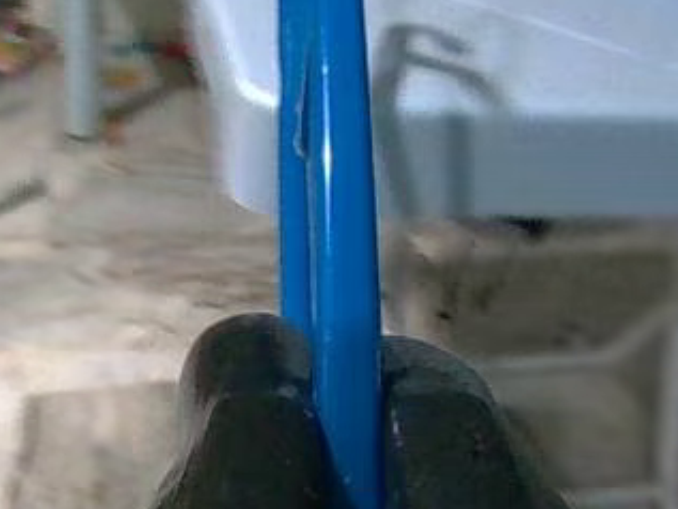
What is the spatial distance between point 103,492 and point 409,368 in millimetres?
1033

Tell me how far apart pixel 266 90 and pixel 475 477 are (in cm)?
24.8

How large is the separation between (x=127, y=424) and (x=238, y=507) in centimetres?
111.7

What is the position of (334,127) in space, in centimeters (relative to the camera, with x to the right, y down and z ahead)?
(-0.1, -1.3, 9.3)

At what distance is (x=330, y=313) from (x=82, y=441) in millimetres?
1092

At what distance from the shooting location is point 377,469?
72 millimetres

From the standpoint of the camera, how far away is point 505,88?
13.05 inches

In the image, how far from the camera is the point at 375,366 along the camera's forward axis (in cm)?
7.6

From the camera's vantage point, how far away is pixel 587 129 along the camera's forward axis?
32.0cm

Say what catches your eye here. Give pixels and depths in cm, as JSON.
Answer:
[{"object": "blue rod", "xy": [324, 125], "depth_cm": 9.3}]

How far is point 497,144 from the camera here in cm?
31.3

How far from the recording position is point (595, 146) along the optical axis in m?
0.323

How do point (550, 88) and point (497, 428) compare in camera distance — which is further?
point (550, 88)

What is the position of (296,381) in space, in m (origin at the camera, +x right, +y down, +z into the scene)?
(-0.004, 0.012, 0.079)

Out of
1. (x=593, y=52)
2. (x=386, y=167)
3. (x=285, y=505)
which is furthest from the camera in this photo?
(x=593, y=52)

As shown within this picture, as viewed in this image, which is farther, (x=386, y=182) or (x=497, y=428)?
(x=386, y=182)

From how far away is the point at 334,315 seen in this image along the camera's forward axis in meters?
0.078

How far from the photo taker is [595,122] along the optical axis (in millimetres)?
321
